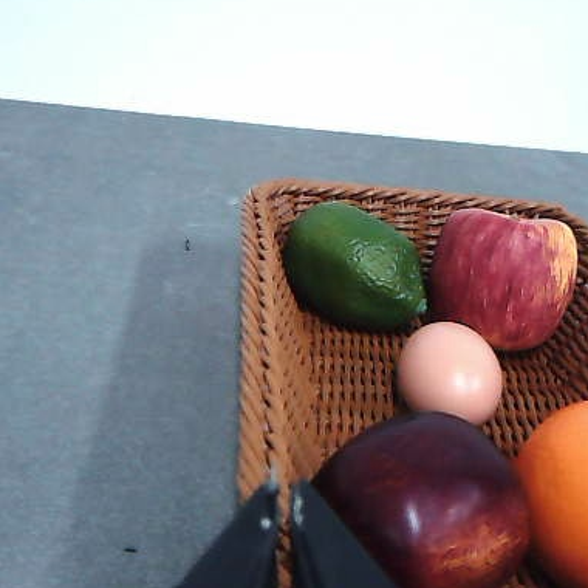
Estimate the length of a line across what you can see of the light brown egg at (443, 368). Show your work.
Real size ≈ 4.4 cm
Endpoints: (400, 358), (502, 383)
Apparent size = sqrt((502 - 400)^2 + (383 - 358)^2) = 105 px
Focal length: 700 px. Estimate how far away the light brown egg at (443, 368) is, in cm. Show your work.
Distance from the camera = focal length * real size / apparent size = 700 * 4.4 / 105 = 29.3 cm
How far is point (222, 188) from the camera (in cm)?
55.9
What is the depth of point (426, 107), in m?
0.715
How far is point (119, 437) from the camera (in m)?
0.304
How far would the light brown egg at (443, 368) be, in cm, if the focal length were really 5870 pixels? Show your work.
Distance from the camera = focal length * real size / apparent size = 5870 * 4.4 / 105 = 246.0 cm
